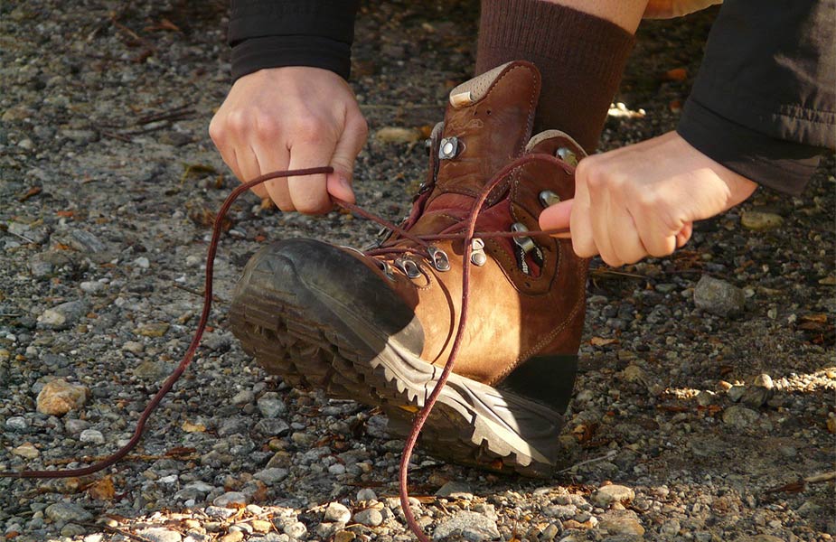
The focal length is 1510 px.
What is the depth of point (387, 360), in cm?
96.7
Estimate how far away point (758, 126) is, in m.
0.867
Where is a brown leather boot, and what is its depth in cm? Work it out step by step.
Location: (421, 293)
Opposite edges: (367, 401), (555, 130)
Size in pixels = sqrt((555 - 367)**2 + (401 - 130)**2) = 330 px
Actual size ~ 22.7 cm
Distance = focal length * actual size / size in pixels = 1510 * 22.7 / 330 = 103.9 cm
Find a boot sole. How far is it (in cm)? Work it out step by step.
Location: (384, 373)
Opposite edges: (235, 294), (555, 465)
Size in pixels = sqrt((555 - 235)**2 + (465 - 294)**2) = 363 px
Actual size ~ 23.5 cm
Distance = focal length * actual size / size in pixels = 1510 * 23.5 / 363 = 97.8 cm
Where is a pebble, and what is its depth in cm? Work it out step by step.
Location: (718, 296)
Opposite edges: (694, 288), (743, 306)
Size in pixels = sqrt((743 - 694)**2 + (306 - 288)**2) = 52 px
Actual size ~ 4.5 cm
Distance = focal length * actual size / size in pixels = 1510 * 4.5 / 52 = 130.7 cm
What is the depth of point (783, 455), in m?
1.088
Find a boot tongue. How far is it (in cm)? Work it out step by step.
Location: (479, 140)
Opposite edges: (425, 232), (524, 62)
Size in pixels = sqrt((524 - 425)**2 + (232 - 62)**2) = 197 px
Actual size ~ 14.2 cm
Distance = focal length * actual size / size in pixels = 1510 * 14.2 / 197 = 108.8 cm
